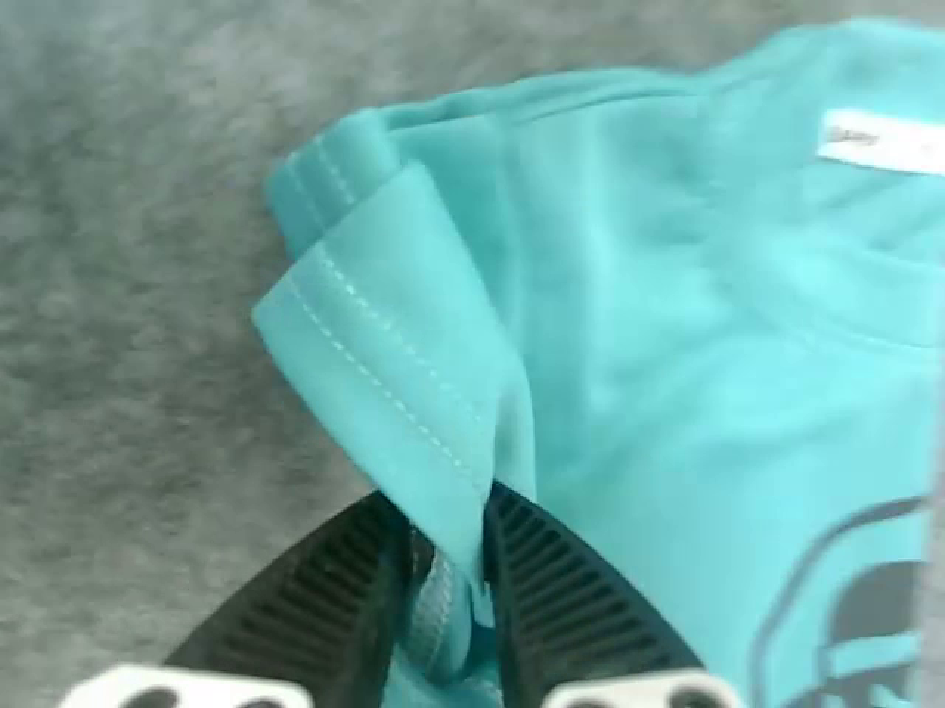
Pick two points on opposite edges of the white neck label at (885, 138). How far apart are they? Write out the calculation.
Actual size ≈ 1.2 cm
Endpoints: (880, 169), (889, 118)
Size in pixels = √((889 − 880)² + (169 − 118)²) = 52 px
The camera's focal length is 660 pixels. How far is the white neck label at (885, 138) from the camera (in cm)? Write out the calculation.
Depth = focal length × actual size ÷ size in pixels = 660 × 1.2 ÷ 52 = 15.2 cm
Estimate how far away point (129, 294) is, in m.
0.132
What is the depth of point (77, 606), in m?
0.141
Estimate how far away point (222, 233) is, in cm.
13.5
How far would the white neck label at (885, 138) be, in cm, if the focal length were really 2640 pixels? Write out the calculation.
Depth = focal length × actual size ÷ size in pixels = 2640 × 1.2 ÷ 52 = 60.9 cm
